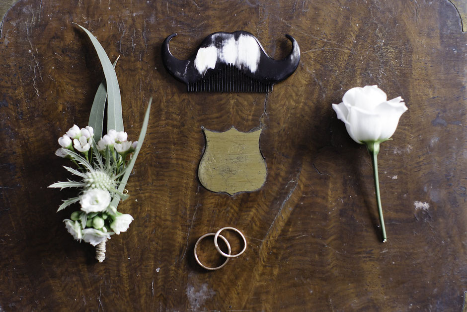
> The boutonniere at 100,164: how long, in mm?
117
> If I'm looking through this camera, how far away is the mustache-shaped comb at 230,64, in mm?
228
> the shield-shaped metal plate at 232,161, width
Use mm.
38
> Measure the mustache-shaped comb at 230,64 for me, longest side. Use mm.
79
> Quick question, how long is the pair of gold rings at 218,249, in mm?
31
